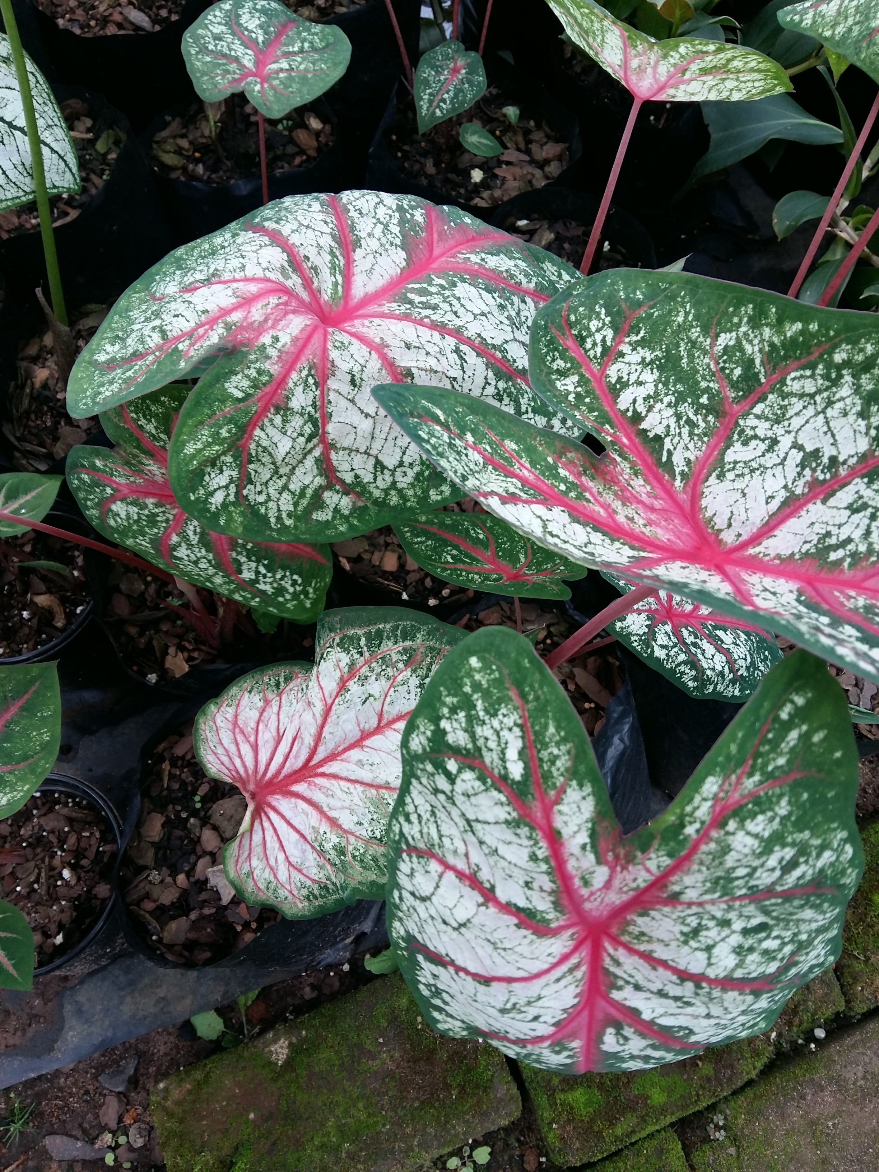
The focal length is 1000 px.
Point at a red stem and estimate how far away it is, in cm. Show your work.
Location: (611, 186)
Opposite edges: (582, 273), (639, 97)
Apparent size = √((639 − 582)² + (273 − 97)²) = 185 px
Real size ≈ 9.0 cm
Depth = focal length × real size / apparent size = 1000 × 9.0 / 185 = 48.6 cm
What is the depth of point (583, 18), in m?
0.40
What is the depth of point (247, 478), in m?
0.35
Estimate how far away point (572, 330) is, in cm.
31.9
